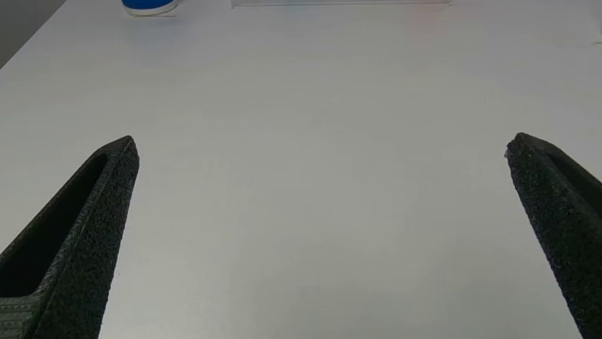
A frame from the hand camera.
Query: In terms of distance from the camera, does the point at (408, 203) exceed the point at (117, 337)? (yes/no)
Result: yes
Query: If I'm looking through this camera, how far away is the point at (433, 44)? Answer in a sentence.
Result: In this image, the depth of the point at (433, 44) is roughly 44.3 centimetres.
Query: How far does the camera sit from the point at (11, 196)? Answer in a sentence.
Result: Looking through the camera, the point at (11, 196) is about 29.9 centimetres away.
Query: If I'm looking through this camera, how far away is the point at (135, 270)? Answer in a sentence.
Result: The point at (135, 270) has a depth from the camera of 25.6 centimetres.
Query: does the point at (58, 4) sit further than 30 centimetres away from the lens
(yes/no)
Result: yes
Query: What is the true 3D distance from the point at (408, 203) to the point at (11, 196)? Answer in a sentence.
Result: Measured point to point, the point at (408, 203) and the point at (11, 196) are 25.3 centimetres apart.
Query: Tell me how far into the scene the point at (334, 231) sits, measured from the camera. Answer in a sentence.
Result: From the lens, the point at (334, 231) is about 27.4 centimetres away.
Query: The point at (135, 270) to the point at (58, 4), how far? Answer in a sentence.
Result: A straight line from the point at (135, 270) to the point at (58, 4) would be 63.6 centimetres long.
